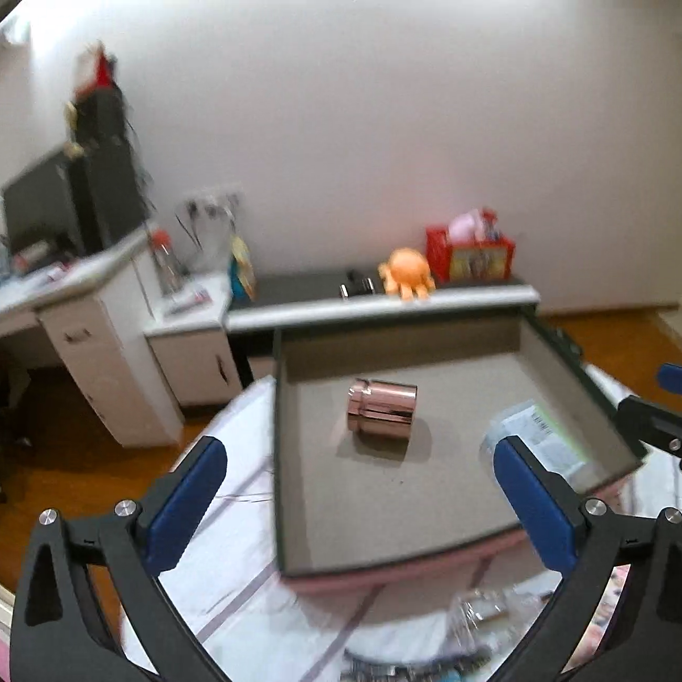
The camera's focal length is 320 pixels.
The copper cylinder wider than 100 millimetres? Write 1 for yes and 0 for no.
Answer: 0
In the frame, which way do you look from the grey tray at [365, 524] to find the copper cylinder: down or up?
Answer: up
